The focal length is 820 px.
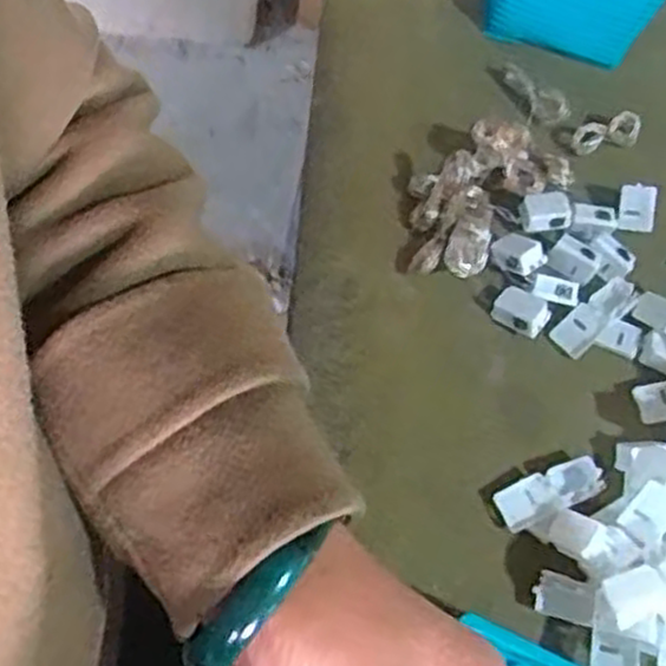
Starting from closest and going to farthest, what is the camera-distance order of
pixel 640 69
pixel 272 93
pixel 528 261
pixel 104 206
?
pixel 104 206 < pixel 528 261 < pixel 640 69 < pixel 272 93

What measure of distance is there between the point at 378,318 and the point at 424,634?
20.7 cm

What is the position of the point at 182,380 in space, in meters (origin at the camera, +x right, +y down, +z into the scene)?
(-0.048, 0.015, 0.267)

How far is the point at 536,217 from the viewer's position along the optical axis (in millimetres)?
456

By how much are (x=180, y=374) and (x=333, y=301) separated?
181 mm

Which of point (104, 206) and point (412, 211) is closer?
point (104, 206)

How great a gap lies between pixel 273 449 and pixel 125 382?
0.05m

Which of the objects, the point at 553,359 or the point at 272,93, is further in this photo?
the point at 272,93

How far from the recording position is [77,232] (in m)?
0.29

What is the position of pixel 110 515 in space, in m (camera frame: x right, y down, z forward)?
(-0.074, 0.059, 0.280)

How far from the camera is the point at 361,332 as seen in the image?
434mm

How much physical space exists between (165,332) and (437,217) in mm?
222

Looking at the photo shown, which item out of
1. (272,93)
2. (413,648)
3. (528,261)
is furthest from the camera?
(272,93)

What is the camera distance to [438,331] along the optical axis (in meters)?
0.44

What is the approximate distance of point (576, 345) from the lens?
448 millimetres

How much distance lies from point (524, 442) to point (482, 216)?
122 millimetres

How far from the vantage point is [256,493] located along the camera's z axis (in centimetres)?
25.4

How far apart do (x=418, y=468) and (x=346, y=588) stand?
164 millimetres

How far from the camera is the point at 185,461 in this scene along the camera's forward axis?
0.27m

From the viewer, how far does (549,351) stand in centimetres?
44.9

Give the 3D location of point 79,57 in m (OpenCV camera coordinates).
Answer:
(-0.094, -0.103, 0.296)

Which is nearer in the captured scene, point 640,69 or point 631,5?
point 631,5

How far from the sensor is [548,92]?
1.643 feet
